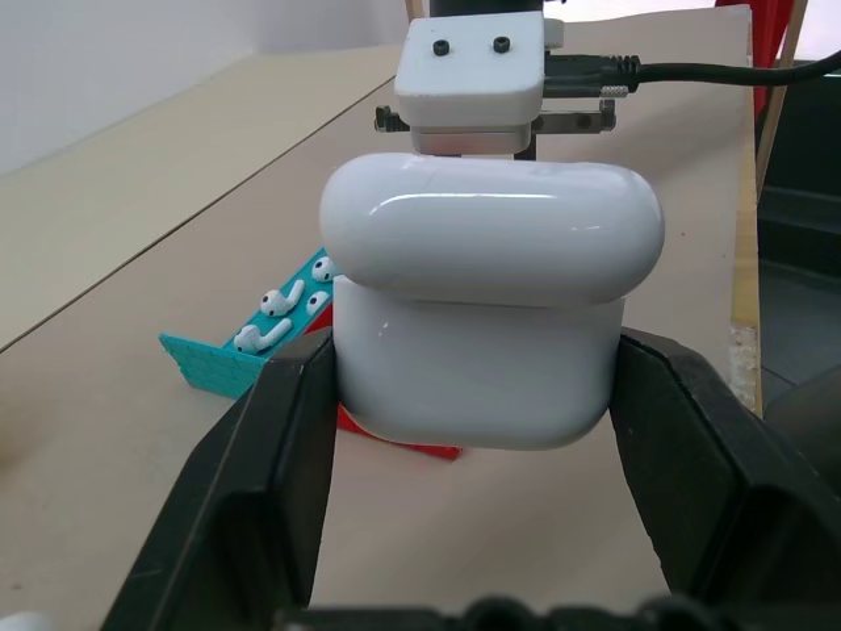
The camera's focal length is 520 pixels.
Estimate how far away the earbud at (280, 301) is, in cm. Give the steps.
Real size ≈ 2.5 cm
Edges: (260, 309), (303, 292)
Size in pixels = √((303 - 260)² + (309 - 292)²) = 46 px
Distance from the camera = focal length × real size / size in pixels = 520 × 2.5 / 46 = 28.3 cm
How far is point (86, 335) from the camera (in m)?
0.306
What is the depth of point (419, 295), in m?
0.079
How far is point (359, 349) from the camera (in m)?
0.089
